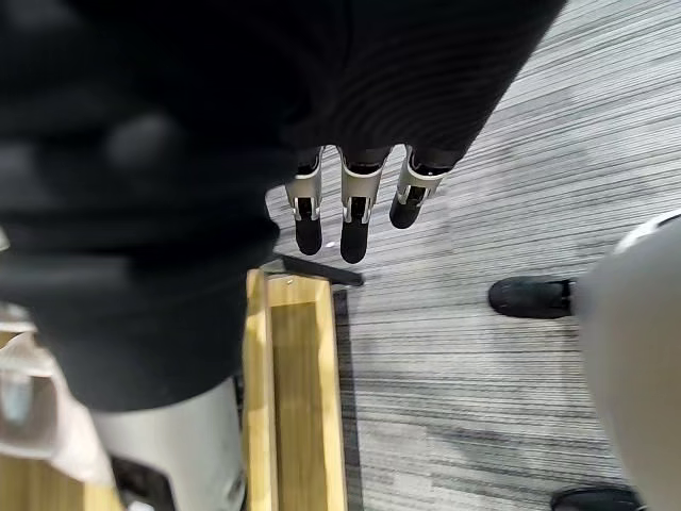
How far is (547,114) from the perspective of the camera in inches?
20.31

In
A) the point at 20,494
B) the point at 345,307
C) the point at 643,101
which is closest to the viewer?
the point at 20,494

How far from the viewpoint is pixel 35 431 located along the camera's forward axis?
0.987ft

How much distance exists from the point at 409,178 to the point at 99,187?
0.11m

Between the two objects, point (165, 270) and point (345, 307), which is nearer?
point (165, 270)

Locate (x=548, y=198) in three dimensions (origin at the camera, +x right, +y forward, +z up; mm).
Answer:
(343, 503, 110)

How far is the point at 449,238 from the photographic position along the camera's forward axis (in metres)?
0.58

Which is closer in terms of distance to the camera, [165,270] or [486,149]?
[165,270]

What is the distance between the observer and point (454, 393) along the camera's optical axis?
1.806 feet

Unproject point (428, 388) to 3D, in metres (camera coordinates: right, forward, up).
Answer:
(0.175, 0.574, -0.214)

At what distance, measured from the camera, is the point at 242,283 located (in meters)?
0.06

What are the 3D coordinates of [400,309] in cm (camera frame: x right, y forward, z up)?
(13.4, 61.5, -7.8)

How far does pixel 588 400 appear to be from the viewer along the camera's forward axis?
45.6 cm

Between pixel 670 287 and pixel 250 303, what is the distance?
409mm

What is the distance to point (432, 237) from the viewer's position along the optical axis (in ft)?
1.95

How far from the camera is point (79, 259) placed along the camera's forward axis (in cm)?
4.4

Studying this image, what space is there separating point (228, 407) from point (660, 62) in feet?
2.31

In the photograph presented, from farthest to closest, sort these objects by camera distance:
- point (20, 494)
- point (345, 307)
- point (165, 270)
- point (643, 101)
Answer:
point (345, 307) > point (643, 101) > point (20, 494) > point (165, 270)

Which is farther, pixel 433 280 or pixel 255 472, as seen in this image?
pixel 433 280

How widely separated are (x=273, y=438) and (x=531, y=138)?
0.60 m

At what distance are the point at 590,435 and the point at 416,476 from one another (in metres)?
0.28

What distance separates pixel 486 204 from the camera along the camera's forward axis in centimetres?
55.0

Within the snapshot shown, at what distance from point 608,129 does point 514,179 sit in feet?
0.45
